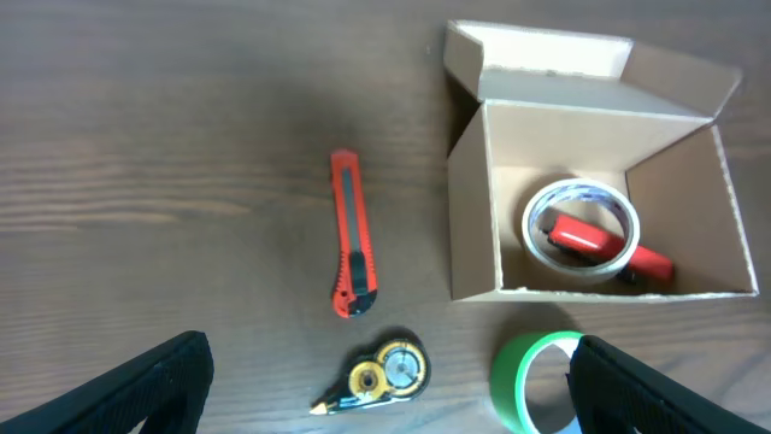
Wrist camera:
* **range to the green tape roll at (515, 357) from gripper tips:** 253 mm
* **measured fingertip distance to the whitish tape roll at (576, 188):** 325 mm
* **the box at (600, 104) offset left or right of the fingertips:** Right 172 mm
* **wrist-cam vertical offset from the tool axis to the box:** Up 16 mm
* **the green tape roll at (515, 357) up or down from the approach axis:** Down
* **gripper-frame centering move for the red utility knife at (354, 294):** Left 28 mm and down 131 mm
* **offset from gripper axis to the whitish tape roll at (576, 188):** Right 174 mm and down 63 mm
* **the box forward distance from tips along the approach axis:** 254 mm
